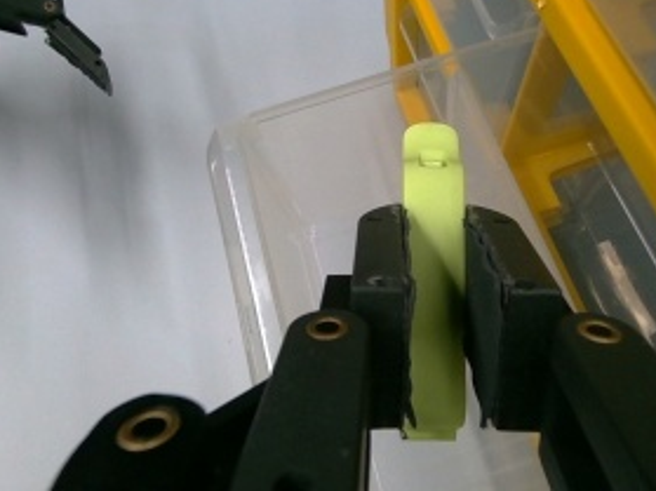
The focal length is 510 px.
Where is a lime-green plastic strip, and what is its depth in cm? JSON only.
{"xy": [433, 167], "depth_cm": 9.7}
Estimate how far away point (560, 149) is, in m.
0.221
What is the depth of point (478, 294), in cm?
8.3
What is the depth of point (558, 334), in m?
0.068
